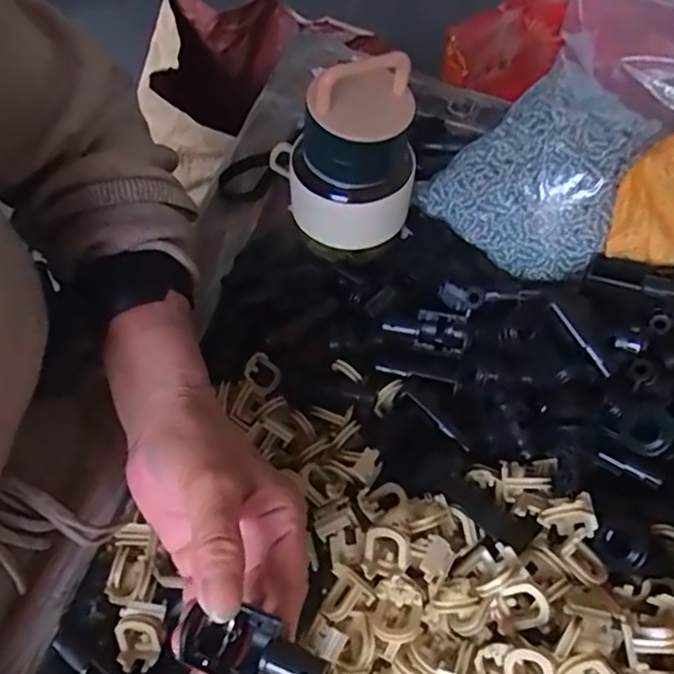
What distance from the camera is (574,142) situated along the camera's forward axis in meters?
0.362

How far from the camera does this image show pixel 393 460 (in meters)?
0.349

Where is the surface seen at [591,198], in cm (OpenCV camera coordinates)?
(14.8, -8.1, 35.9)

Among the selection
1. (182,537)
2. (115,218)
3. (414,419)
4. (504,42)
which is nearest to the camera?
(182,537)

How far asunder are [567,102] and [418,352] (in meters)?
0.177

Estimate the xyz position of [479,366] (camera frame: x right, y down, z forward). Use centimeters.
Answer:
(8.4, 1.8, 36.1)

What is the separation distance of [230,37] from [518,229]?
58.7 centimetres

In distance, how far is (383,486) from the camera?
335 mm

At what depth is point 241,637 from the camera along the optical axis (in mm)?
225

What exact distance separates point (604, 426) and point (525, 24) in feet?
1.711

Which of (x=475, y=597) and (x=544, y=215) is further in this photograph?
(x=544, y=215)

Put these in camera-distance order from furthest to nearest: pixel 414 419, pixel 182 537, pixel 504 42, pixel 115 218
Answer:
pixel 504 42 > pixel 414 419 > pixel 115 218 > pixel 182 537

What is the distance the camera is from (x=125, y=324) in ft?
0.968

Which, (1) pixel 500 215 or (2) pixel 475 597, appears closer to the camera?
(2) pixel 475 597

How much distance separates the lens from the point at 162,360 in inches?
11.18

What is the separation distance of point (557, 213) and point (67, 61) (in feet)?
0.917

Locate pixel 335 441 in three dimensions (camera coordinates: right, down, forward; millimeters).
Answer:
(-1, 61, 355)

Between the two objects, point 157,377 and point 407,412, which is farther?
point 407,412

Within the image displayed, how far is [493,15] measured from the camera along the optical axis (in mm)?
646

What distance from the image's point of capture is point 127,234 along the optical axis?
304mm

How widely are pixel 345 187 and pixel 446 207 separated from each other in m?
0.081

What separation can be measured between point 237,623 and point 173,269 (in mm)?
176

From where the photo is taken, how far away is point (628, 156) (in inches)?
14.02
